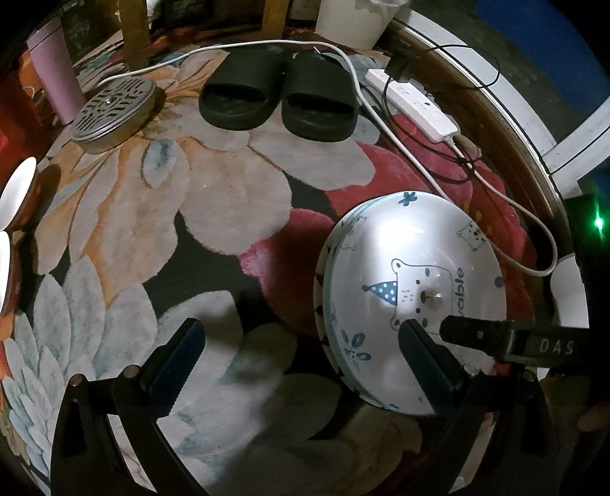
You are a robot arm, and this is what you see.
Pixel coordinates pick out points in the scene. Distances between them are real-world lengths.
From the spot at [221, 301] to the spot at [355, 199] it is 166 mm.
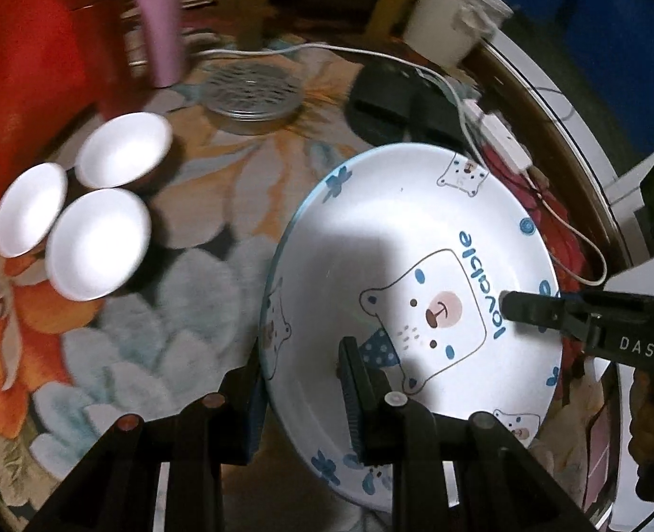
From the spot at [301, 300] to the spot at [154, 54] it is 403 mm.
